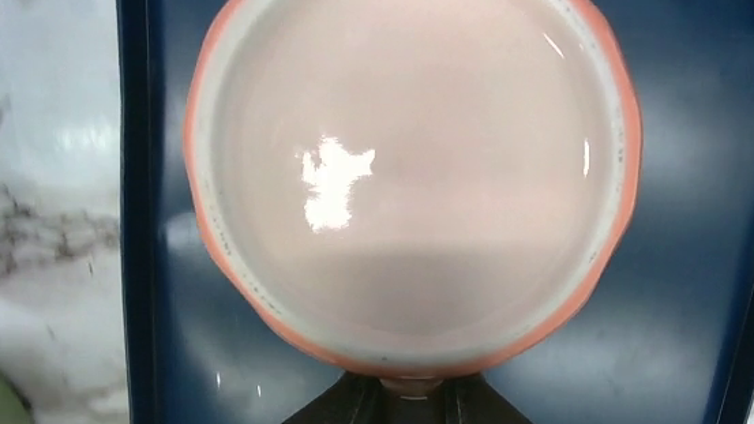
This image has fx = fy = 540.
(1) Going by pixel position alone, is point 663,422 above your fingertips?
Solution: No.
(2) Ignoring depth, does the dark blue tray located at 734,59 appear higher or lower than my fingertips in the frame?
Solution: The dark blue tray located at 734,59 is higher in the frame.
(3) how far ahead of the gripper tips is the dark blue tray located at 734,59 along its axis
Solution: Roughly 8.2 cm.
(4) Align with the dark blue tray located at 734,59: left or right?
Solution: Pretty sure it's right.
